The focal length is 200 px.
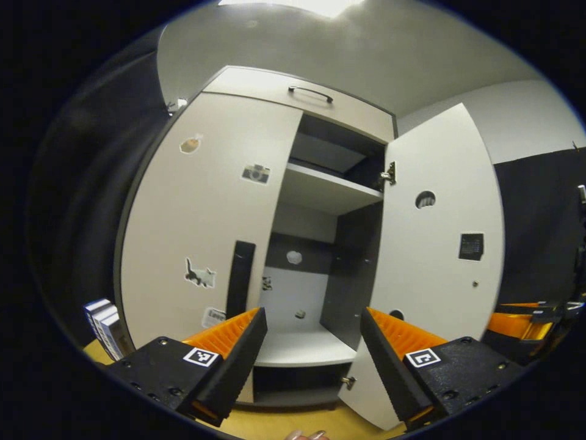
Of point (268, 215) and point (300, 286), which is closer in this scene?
point (268, 215)

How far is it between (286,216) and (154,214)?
458 millimetres

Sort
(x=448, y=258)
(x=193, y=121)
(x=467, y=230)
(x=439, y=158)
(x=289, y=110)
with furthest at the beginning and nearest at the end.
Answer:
(x=289, y=110) → (x=193, y=121) → (x=439, y=158) → (x=448, y=258) → (x=467, y=230)

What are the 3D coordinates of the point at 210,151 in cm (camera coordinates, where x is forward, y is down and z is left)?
(30.4, -13.6, 14.9)

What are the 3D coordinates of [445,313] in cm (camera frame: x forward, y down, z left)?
(18.8, 15.7, -21.8)

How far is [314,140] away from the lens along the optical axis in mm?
498

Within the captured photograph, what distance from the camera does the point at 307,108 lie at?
14.72 inches

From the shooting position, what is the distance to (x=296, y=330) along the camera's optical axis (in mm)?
542

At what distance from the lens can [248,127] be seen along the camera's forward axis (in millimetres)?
330

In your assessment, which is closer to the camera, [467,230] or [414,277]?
[467,230]

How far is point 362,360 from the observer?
31.1 cm

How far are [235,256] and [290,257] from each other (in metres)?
0.407

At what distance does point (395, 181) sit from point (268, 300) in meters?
0.562

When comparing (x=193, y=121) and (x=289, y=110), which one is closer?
(x=193, y=121)

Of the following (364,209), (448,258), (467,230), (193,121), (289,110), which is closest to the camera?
(467,230)

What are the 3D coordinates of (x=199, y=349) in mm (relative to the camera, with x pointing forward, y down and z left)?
(69, 73, 50)

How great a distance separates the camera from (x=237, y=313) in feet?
0.800

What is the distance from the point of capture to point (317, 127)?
426 mm

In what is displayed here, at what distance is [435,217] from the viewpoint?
0.260 metres

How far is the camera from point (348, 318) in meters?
0.457

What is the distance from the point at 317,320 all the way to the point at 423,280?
0.494 m

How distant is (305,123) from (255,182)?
0.233 m

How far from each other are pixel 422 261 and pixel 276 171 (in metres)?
0.308
